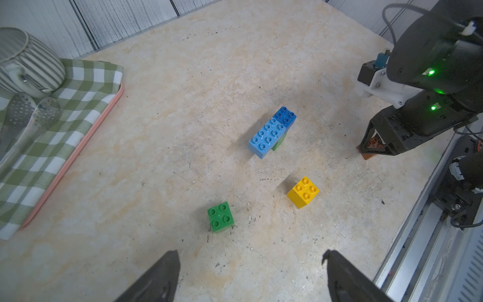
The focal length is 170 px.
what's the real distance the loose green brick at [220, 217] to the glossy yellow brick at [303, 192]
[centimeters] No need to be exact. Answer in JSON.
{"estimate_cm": 13}
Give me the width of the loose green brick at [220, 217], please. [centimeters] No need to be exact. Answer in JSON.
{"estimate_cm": 3}
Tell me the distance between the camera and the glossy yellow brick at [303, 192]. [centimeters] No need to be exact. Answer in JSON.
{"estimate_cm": 26}
